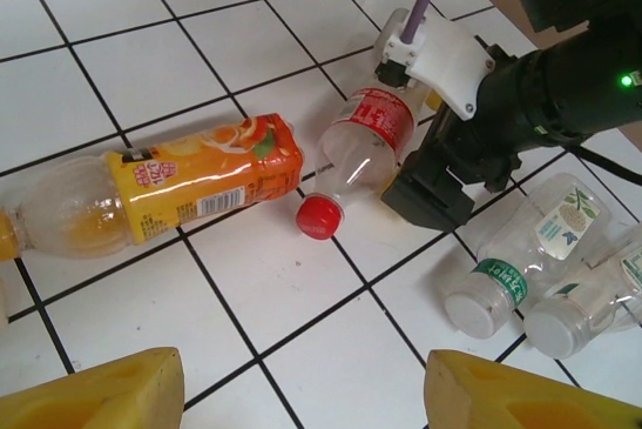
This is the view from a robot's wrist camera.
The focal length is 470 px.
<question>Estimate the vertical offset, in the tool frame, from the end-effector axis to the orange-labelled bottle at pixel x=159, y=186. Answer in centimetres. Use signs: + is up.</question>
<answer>-4.3</answer>
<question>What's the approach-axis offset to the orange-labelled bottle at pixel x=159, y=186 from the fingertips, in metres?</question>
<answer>0.186</answer>
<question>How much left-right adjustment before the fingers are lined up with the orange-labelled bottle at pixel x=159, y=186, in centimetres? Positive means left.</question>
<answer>+8.6</answer>
